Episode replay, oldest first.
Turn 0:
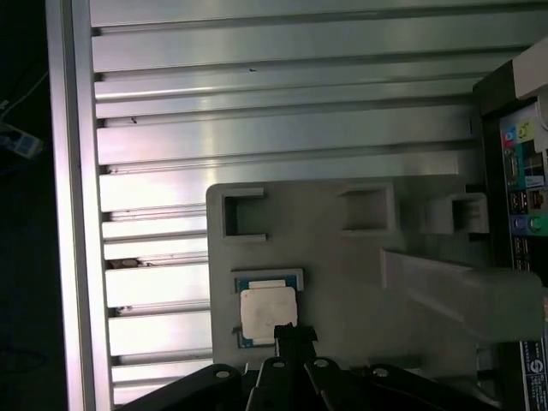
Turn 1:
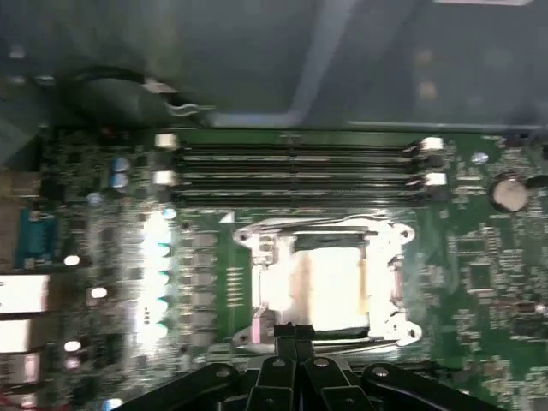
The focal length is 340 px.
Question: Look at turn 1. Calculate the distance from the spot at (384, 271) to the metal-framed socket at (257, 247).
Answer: 0.073 metres.

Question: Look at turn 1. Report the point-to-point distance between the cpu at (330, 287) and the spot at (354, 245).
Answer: 0.028 metres.

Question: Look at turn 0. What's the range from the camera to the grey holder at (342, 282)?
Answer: 0.278 metres.

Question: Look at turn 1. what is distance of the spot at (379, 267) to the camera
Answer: 0.191 metres.

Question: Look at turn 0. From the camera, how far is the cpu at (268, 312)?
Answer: 0.261 metres.

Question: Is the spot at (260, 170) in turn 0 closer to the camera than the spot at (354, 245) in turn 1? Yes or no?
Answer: No.

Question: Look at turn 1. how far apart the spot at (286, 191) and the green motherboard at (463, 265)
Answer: 0.115 metres.

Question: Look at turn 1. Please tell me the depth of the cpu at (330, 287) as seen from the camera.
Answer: 0.185 metres.

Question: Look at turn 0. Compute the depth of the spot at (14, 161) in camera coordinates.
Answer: 1.070 metres.

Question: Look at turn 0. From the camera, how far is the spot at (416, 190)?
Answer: 0.282 metres.

